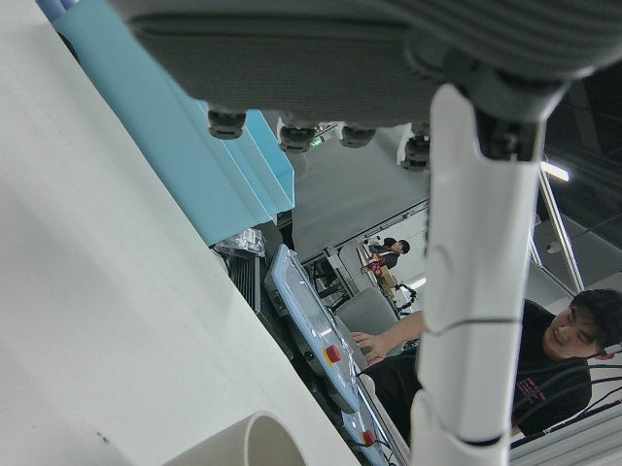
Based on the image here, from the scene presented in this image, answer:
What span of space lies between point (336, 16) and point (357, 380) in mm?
890

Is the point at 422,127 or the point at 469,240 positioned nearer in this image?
the point at 469,240

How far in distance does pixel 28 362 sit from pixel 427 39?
27.0 centimetres

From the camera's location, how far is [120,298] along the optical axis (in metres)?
0.351

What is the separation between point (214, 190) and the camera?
54.3 centimetres

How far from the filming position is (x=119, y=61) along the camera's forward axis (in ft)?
1.613

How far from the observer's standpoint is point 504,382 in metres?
0.083

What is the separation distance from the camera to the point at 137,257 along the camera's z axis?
1.323 feet

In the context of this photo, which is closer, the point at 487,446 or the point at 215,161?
the point at 487,446

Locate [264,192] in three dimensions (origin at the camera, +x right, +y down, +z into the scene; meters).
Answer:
(-0.059, -0.047, 0.554)

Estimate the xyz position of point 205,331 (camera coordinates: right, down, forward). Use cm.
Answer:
(-10.8, 10.2, 45.4)

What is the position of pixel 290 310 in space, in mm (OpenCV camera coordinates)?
(-37, 130, 737)

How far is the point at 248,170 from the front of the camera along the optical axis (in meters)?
0.544

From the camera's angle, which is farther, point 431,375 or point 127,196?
point 127,196

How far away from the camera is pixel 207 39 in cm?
7.4

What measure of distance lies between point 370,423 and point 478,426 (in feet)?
3.538

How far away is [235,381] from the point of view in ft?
1.518

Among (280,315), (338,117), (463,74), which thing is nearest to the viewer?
(463,74)

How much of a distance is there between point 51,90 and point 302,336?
0.503 meters

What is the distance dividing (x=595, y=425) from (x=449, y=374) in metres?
0.787

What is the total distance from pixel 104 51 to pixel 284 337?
475mm

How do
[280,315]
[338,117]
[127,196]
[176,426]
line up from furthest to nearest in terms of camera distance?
[280,315] → [127,196] → [176,426] → [338,117]

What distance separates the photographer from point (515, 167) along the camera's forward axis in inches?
2.81
